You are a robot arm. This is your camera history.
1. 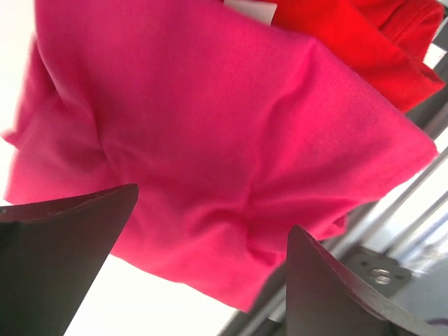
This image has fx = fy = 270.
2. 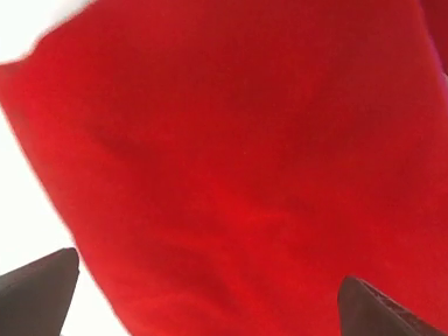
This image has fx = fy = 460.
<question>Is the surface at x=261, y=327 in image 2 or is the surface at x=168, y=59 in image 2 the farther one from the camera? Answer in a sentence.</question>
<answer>Between the surface at x=261, y=327 in image 2 and the surface at x=168, y=59 in image 2, the one lying at greater depth is the surface at x=261, y=327 in image 2.</answer>
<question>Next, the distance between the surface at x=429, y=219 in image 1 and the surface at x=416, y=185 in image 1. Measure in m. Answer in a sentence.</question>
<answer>The surface at x=429, y=219 in image 1 and the surface at x=416, y=185 in image 1 are 0.048 meters apart.</answer>
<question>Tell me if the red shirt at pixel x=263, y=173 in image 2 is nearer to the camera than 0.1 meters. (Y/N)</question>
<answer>N</answer>
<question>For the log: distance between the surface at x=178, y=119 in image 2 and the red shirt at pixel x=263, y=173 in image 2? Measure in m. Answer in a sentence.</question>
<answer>The distance separating the surface at x=178, y=119 in image 2 and the red shirt at pixel x=263, y=173 in image 2 is roughly 0.050 meters.</answer>
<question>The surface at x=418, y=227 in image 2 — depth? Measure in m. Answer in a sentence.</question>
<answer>The picture puts the surface at x=418, y=227 in image 2 at a depth of 0.235 meters.</answer>
